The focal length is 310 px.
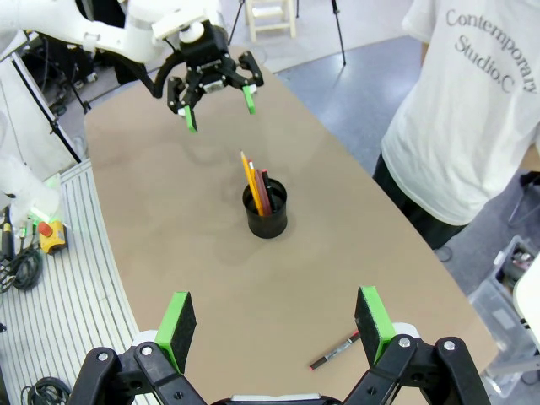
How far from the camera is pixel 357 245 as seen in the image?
60.3cm

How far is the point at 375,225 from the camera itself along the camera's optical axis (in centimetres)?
62.0

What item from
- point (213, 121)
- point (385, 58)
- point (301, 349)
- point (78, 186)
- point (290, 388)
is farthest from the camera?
point (385, 58)

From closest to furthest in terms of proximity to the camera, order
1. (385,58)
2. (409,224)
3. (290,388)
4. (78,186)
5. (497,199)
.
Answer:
1. (290,388)
2. (409,224)
3. (78,186)
4. (497,199)
5. (385,58)

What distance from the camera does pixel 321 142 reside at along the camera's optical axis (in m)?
0.74

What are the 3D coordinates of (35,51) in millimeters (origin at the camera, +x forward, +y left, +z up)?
(2264, 2530, 1708)

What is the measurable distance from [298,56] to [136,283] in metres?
2.42

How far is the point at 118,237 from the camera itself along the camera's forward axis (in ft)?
2.12

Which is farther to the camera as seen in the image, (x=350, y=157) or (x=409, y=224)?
(x=350, y=157)

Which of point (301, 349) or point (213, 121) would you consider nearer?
point (301, 349)

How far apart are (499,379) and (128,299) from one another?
1.76m

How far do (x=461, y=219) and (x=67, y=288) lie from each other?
43.41 inches

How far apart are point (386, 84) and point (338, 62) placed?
1.513ft

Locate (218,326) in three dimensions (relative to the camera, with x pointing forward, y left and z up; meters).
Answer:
(0.542, 0.097, -0.216)

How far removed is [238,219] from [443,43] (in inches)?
22.34

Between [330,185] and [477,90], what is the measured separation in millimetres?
379

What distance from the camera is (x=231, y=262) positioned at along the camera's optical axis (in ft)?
1.98

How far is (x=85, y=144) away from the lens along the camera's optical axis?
2029mm

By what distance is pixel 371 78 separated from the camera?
2275 millimetres

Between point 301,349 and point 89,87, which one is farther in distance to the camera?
point 89,87

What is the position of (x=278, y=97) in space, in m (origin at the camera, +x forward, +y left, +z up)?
(0.829, -0.022, 0.320)

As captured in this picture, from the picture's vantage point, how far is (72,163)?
1.93 meters

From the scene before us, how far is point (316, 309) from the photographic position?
547 millimetres
